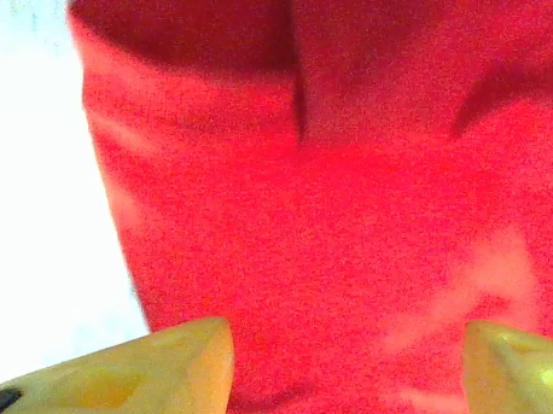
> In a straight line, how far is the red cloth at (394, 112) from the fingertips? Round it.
I'd put it at 9 centimeters.
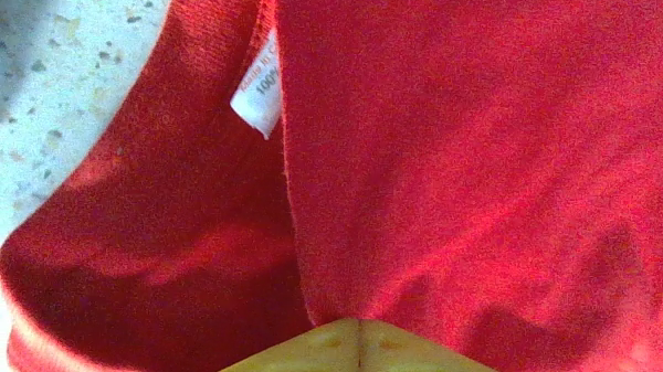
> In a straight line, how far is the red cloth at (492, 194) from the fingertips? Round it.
I'd put it at 6 centimeters.
